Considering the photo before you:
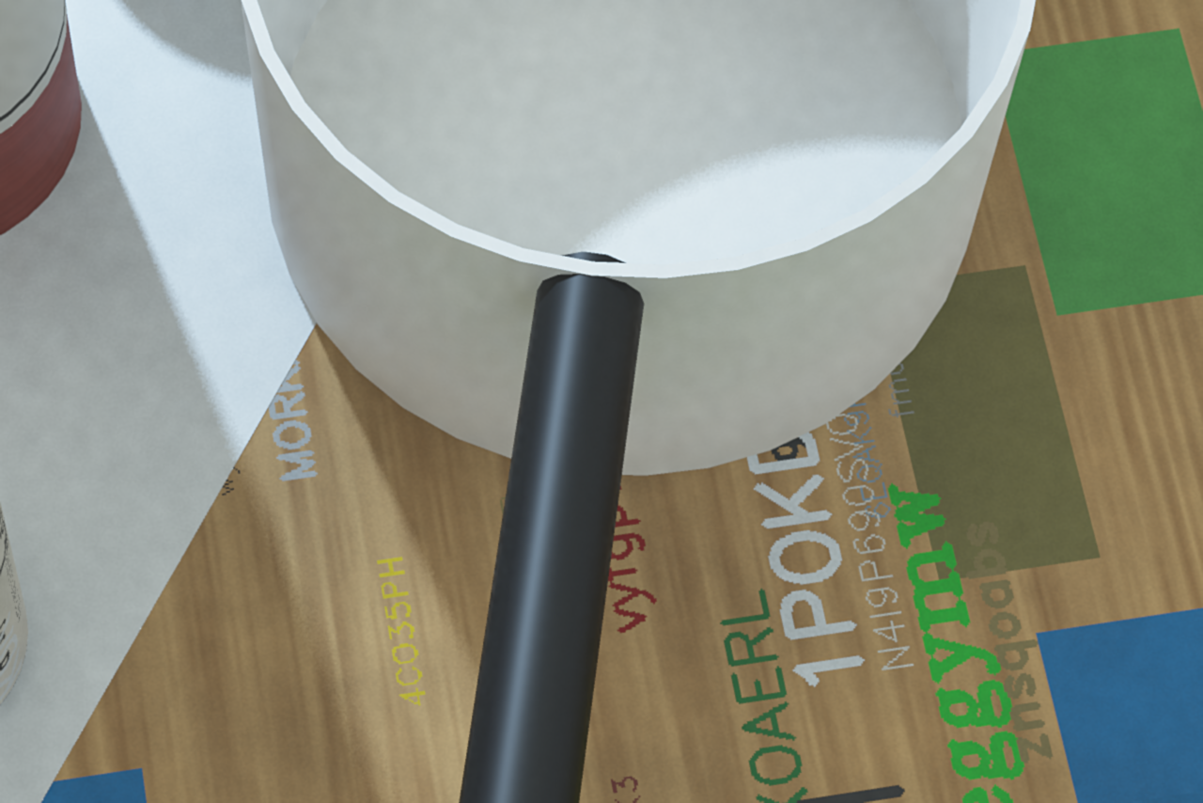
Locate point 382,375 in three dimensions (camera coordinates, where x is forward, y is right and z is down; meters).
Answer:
(0.881, -0.049, -0.006)

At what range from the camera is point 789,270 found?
80.5 centimetres

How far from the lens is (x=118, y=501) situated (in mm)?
874

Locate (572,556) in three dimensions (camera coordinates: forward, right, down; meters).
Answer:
(0.754, -0.005, 0.029)

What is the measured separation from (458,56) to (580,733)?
23.9cm

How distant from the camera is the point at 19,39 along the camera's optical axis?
2.785ft

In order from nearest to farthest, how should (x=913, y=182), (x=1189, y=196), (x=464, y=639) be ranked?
(x=913, y=182)
(x=464, y=639)
(x=1189, y=196)

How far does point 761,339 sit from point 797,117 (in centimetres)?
10.5

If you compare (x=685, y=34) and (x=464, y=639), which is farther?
(x=685, y=34)

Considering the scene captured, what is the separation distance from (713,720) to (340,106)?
173 millimetres

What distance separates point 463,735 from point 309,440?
0.258 ft

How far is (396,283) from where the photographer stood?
2.732 feet

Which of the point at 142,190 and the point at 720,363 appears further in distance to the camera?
the point at 142,190

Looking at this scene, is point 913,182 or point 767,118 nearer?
point 913,182

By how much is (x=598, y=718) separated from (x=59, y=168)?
18.1 centimetres

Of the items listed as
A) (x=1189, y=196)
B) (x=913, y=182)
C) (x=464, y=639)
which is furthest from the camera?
(x=1189, y=196)

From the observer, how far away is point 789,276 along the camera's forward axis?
808mm

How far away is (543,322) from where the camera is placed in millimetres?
792

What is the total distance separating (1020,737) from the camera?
85.5 cm

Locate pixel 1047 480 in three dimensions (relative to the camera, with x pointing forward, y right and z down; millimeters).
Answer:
(884, 99, 17)

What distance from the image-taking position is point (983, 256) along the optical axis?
91.0 centimetres

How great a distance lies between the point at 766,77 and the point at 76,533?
0.635 feet

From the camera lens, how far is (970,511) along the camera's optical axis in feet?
2.89
